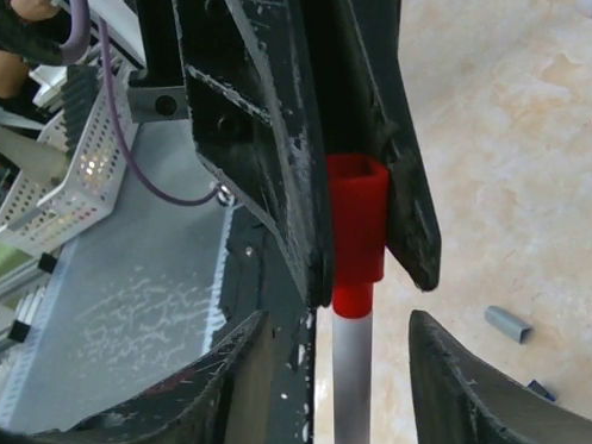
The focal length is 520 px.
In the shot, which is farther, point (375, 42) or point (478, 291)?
point (478, 291)

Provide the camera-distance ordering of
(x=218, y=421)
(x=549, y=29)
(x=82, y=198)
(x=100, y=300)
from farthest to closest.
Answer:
(x=82, y=198) → (x=100, y=300) → (x=549, y=29) → (x=218, y=421)

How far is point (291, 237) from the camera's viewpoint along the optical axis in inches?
3.69

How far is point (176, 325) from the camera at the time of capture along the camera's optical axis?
548 mm

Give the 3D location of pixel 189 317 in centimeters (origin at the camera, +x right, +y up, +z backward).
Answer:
(-10.7, -9.8, -54.0)

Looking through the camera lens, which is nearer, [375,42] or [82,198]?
[375,42]

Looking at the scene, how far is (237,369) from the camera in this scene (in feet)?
0.326

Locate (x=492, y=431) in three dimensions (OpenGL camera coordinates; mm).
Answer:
(26, -28, -64)

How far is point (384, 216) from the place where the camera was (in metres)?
0.096

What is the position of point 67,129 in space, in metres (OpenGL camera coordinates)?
(-0.397, 0.161, -0.963)

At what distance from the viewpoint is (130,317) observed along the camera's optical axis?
617mm

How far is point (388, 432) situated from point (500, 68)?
0.327 metres

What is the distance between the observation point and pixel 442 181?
423 mm

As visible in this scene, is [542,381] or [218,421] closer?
[218,421]

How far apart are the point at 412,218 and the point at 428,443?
55 mm

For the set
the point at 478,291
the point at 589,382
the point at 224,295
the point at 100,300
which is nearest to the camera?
the point at 589,382

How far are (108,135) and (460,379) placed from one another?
86.8 centimetres

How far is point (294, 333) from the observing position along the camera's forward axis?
43.4 centimetres

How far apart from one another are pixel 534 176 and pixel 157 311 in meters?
0.418

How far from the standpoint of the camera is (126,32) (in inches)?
18.07

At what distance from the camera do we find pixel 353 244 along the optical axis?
0.097m

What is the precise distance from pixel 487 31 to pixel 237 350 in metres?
0.481

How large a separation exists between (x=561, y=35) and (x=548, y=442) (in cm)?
45.8
